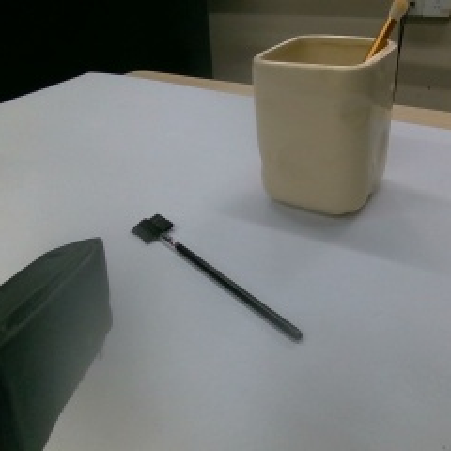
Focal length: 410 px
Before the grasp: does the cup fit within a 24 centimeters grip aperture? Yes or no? Yes
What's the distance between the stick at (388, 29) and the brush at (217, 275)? 20.4 centimeters
